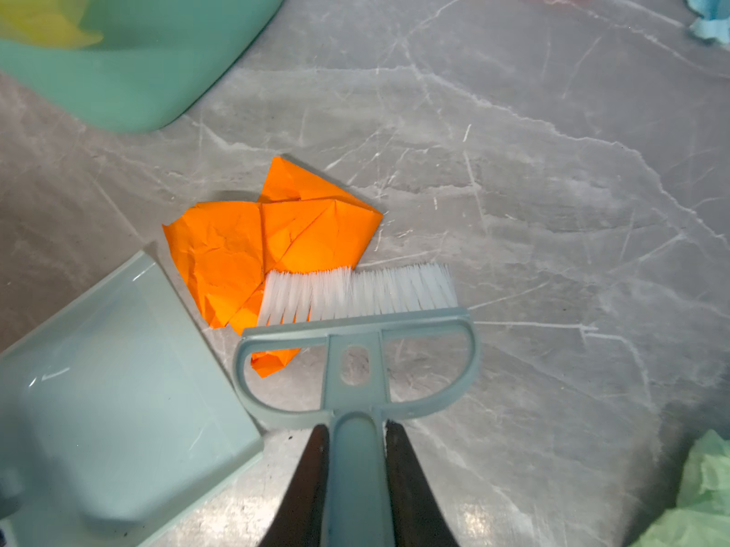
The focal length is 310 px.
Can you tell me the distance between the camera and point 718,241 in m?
0.177

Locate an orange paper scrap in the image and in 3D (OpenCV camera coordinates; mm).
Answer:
(272,237), at (-53, -20, 173)

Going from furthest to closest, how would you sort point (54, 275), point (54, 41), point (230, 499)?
point (54, 275) > point (230, 499) > point (54, 41)

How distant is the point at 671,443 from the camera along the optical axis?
0.165 m

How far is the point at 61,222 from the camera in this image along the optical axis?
195 millimetres

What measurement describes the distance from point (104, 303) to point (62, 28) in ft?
0.451

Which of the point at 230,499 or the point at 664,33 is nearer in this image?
the point at 230,499

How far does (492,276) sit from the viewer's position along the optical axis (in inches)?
7.06

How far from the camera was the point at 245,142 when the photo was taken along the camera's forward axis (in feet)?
0.646

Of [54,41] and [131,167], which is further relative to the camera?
[131,167]

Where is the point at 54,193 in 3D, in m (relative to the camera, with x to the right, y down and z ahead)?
(-0.207, -0.050, 0.198)

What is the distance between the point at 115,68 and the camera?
0.483ft

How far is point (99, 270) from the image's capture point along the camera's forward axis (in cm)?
18.9

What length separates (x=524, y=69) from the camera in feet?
0.644

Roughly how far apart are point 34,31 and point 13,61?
0.166ft

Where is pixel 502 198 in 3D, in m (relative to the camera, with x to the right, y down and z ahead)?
(0.082, -0.042, 0.185)

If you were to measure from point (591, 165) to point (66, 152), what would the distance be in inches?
13.33
